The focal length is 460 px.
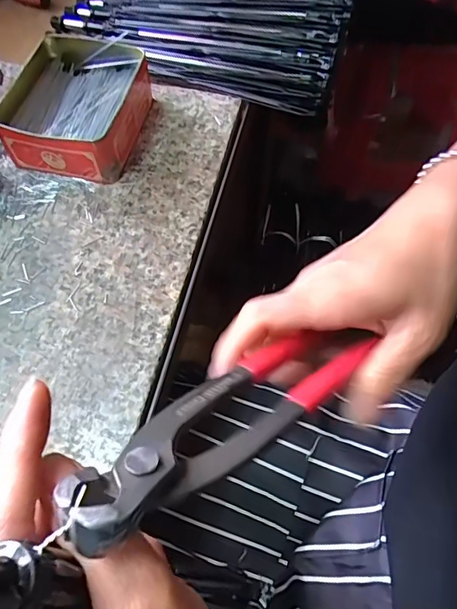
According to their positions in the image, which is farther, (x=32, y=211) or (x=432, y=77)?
(x=432, y=77)

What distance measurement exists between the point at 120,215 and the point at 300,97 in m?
0.20

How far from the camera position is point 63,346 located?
0.32m

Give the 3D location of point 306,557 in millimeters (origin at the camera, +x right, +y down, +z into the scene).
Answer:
(62, 200, 366)

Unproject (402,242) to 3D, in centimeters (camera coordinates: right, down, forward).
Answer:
(8.4, -3.0, 21.9)

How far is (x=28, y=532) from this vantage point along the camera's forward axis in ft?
0.44

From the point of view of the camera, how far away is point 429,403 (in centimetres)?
33.8

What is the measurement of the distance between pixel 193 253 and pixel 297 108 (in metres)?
0.18

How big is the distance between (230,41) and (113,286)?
28.1cm

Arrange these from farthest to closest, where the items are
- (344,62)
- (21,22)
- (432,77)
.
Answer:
(344,62) → (432,77) → (21,22)

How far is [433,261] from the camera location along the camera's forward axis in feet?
0.70

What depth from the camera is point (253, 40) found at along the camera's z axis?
0.44 meters

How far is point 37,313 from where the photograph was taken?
0.33 metres

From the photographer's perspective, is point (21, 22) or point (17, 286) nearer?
point (17, 286)

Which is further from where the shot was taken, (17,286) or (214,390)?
(17,286)

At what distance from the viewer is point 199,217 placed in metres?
0.37

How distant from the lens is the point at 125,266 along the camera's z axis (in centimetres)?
35.2

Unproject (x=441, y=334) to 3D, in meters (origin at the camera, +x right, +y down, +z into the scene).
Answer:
(0.099, 0.014, 0.212)

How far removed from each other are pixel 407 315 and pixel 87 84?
35.0 centimetres

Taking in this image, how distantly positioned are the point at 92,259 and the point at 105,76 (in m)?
0.18

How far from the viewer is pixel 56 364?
31.7cm

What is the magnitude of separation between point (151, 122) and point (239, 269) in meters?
0.63

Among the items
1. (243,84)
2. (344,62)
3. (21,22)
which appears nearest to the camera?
(243,84)
